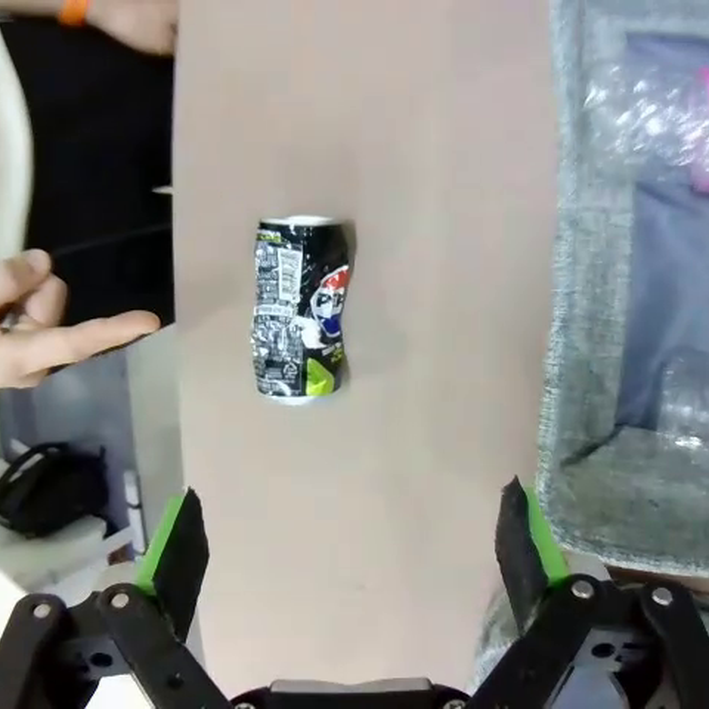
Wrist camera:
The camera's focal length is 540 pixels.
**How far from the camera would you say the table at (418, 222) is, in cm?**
30.0

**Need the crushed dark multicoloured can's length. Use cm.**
10.6

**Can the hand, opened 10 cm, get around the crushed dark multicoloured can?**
yes

